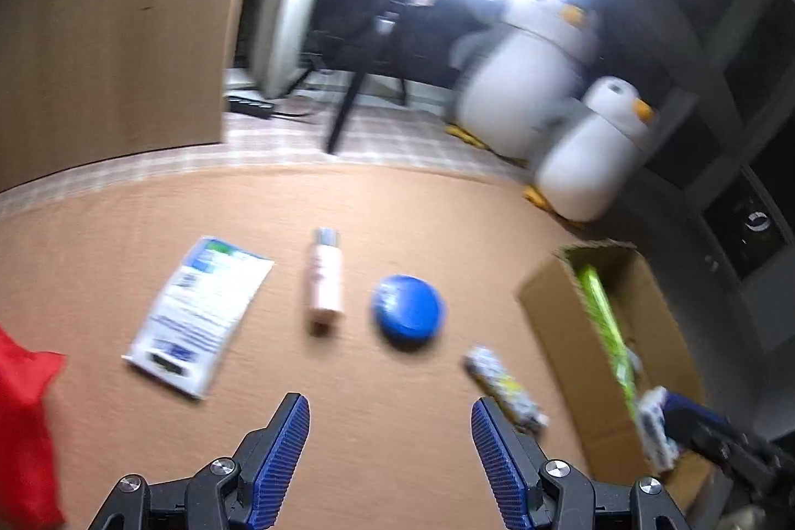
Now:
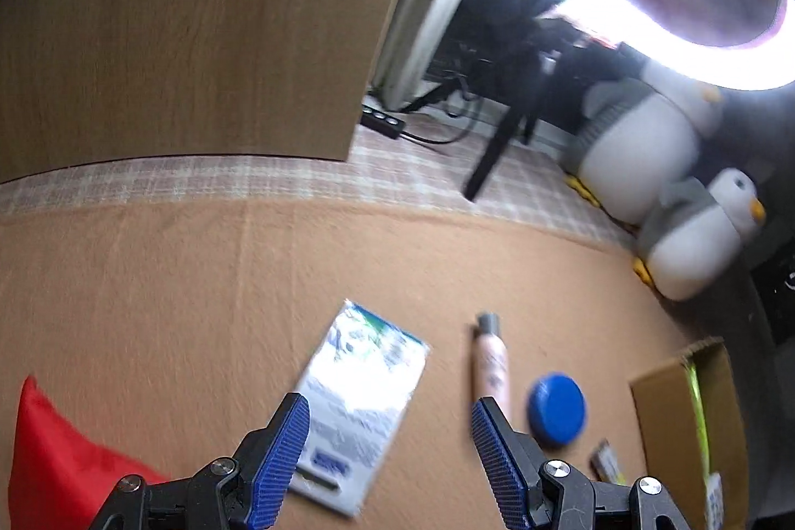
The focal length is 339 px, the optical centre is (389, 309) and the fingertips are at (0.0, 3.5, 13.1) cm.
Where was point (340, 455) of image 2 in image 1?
[189, 345]
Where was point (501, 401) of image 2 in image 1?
[327, 295]
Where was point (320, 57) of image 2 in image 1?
[188, 67]
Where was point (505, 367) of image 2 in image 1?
[335, 269]
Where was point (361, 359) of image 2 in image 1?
[211, 274]
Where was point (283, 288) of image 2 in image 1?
[162, 236]
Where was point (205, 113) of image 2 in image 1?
[114, 127]
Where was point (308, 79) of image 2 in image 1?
[182, 86]
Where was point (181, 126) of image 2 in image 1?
[98, 139]
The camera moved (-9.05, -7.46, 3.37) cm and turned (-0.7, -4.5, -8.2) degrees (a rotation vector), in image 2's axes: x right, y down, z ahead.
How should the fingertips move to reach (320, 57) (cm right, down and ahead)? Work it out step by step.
Match in image 1: (188, 67)
Lens distortion: too large to triangulate
Depth ≈ 19.7 cm
Right of the camera ≈ -5.2 cm
Down from the camera ≈ -18.7 cm
Offset = (right, down, depth) - fingertips = (-5.2, -18.7, 19.7) - (0.0, 3.5, 13.1) = (-5.2, -22.2, 6.6) cm
Between the fingers? no
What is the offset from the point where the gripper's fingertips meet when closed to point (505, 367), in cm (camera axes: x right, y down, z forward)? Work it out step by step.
Match in image 1: (335, 269)
Lens distortion: small
Without the rotation = (335, 269) rotated by (0.7, 4.5, 8.2) degrees = (368, 260)
Disparity in x = 368 - 505 = -137 px
Pixels from centre = 368 - 389 = -21 px
Depth = (focal length * move right - pixels from centre * move ahead) / disparity = (339 * (-9.05) - (-21) * 3.37) / (-137) = (-3067.95 - (-70.77)) / (-137) = -2997.18 / (-137) = 21.9 cm
Right of the camera ≈ 7.8 cm
Down from the camera ≈ 3.9 cm
Offset = (right, down, depth) - fingertips = (7.8, 3.9, 21.9) - (0.0, 3.5, 13.1) = (7.8, 0.4, 8.8) cm
Between the fingers? no
